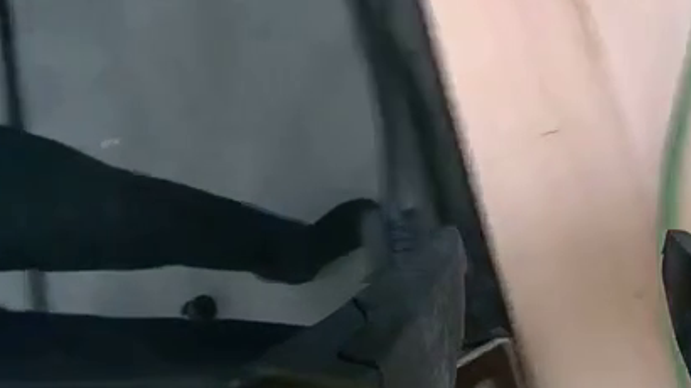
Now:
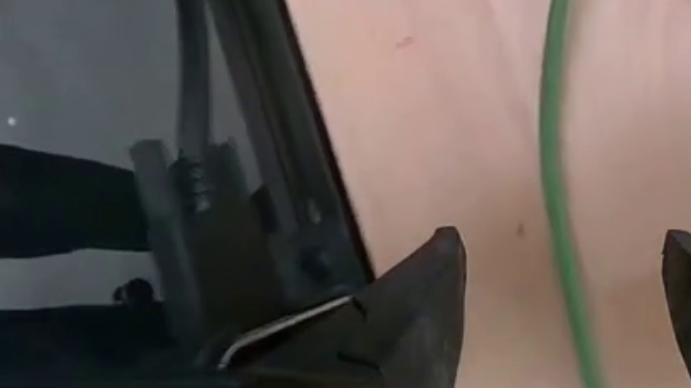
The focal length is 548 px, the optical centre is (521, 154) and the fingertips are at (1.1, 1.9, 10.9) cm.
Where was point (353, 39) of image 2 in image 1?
[504, 127]
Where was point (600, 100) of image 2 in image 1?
out of view
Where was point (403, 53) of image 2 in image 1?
[546, 140]
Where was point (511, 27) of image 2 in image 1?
[638, 133]
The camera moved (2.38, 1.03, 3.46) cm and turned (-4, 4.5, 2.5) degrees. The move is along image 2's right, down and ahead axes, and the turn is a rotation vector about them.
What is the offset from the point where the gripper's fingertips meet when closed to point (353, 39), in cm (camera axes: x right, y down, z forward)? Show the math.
Same point in image 1: (504, 127)
Lens distortion: small
Without the rotation = (504, 127) rotated by (4, -4.5, -2.5) degrees = (458, 90)
Shift in x = 458 - 353 = 105 px
Pixels from centre = 458 - 521 = -63 px
Depth = (focal length · move right - pixels from centre · move ahead) / shift = (548 · 2.38 - (-63) · 3.46) / 105 = (1304.24 - (-217.98)) / 105 = 1522.22 / 105 = 14.5 cm
Right of the camera = (x - centre x) · depth / focal length = (353 - 521) · 14.5 / 548 = -4.4 cm
Down from the camera = (y - centre y) · depth / focal length = (39 - 154) · 14.5 / 548 = -3.0 cm
From the fingertips = (right, down, depth) - fingertips = (-4.4, -3.0, 14.5) - (1.1, 1.9, 10.9) = (-5.5, -4.9, 3.6) cm
Is that point where the fingertips would close? no
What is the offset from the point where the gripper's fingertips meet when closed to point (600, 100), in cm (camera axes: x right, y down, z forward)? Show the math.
Same point in image 1: out of view, so can't triangulate
Depth by eye ≈ 12.9 cm
Right of the camera = (x - centre x) · depth / focal length = (600 - 521) · 12.9 / 548 = 1.9 cm
Down from the camera = (y - centre y) · depth / focal length = (100 - 154) · 12.9 / 548 = -1.3 cm
From the fingertips = (right, down, depth) - fingertips = (1.9, -1.3, 12.9) - (1.1, 1.9, 10.9) = (0.8, -3.2, 2.0) cm
Is that point where the fingertips would close? no
